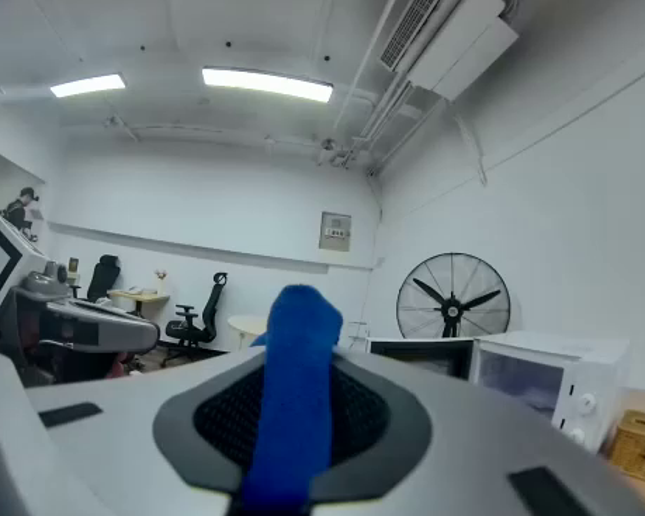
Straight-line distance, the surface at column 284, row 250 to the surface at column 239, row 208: 0.85 metres.
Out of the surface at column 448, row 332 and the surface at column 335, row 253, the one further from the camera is the surface at column 335, row 253.
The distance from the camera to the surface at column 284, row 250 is 2.81 metres.
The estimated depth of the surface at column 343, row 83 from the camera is 1.94 metres.
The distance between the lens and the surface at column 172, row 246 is 2.44 metres.
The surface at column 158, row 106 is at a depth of 1.91 metres.
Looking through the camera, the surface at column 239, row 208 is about 2.68 metres away.
